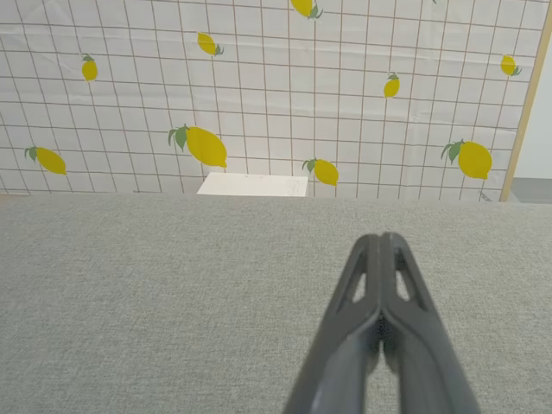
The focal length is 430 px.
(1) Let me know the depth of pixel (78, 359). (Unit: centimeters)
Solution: Around 26.6 cm.
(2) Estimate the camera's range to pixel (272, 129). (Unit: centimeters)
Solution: It's 91.4 cm away.
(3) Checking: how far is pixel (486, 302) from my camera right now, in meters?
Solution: About 0.274 m from the camera.
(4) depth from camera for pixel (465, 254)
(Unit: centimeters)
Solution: Approximately 32.7 cm.
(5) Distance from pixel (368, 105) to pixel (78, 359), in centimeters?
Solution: That's roughly 72.9 cm.
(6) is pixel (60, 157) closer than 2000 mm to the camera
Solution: yes
